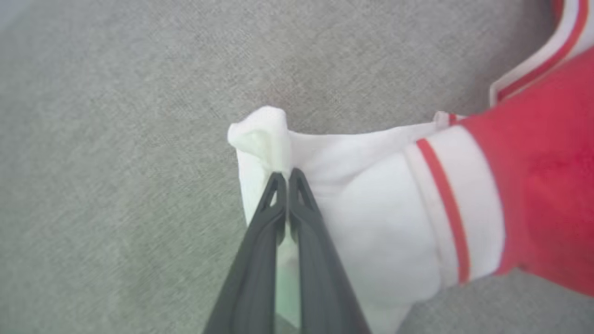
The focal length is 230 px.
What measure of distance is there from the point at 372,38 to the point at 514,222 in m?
0.104

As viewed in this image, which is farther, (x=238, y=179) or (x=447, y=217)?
(x=238, y=179)

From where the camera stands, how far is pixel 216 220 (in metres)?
0.111

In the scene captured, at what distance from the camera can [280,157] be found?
9.8cm

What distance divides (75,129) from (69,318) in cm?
10.5

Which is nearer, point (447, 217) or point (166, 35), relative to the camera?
point (447, 217)

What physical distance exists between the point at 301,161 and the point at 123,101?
0.111 meters

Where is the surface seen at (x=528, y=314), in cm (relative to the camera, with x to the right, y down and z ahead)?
(11.4, 7.5, 10.0)

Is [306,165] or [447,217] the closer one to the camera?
[447,217]

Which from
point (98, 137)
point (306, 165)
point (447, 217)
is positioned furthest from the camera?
point (98, 137)

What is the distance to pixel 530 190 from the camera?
0.199ft

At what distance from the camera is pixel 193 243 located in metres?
0.111

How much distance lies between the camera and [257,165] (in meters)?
0.107

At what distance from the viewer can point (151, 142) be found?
0.400 feet

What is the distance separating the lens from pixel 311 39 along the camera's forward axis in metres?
0.123

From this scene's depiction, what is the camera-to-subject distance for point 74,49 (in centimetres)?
14.3

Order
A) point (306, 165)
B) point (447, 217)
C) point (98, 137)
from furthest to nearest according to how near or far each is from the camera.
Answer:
point (98, 137) > point (306, 165) > point (447, 217)

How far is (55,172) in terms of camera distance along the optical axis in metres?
0.126

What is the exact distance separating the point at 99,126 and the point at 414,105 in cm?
17.4

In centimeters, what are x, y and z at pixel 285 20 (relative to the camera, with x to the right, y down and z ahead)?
(-0.5, -7.9, 12.7)

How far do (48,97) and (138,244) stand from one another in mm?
117

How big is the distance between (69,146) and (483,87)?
0.231 metres

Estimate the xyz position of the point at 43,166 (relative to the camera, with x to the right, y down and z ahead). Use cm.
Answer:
(-15.0, 0.4, 12.8)
